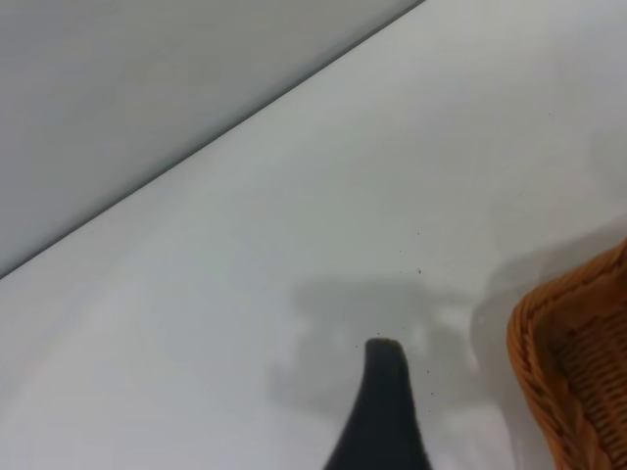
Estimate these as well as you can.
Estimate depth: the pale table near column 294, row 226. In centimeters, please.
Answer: Approximately 47.2 cm.
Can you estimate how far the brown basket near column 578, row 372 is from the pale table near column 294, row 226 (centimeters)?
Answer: Approximately 22.6 cm.
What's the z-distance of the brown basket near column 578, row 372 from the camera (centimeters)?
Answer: Approximately 39.4 cm.
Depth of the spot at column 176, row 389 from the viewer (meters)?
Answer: Approximately 0.464 m.
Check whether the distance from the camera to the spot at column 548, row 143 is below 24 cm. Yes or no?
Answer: No.
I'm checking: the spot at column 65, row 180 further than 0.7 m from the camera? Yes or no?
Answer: No.
